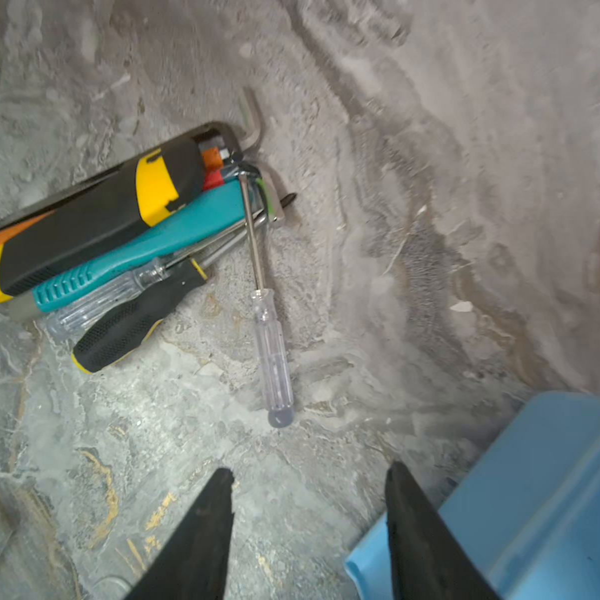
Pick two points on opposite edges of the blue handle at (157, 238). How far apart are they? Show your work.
True span ≈ 13.7 cm
Opposite edges: (35, 300), (242, 197)
Span in pixels = √((242 - 35)² + (300 - 197)²) = 231 px
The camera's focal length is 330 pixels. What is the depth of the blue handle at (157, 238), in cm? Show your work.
Distance from the camera = focal length · true span / span in pixels = 330 · 13.7 / 231 = 19.6 cm
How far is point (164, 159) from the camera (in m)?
0.196
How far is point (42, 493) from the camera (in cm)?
19.9
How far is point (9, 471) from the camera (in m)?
0.202
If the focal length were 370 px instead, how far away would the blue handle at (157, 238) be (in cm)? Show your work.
Distance from the camera = focal length · true span / span in pixels = 370 · 13.7 / 231 = 21.9 cm
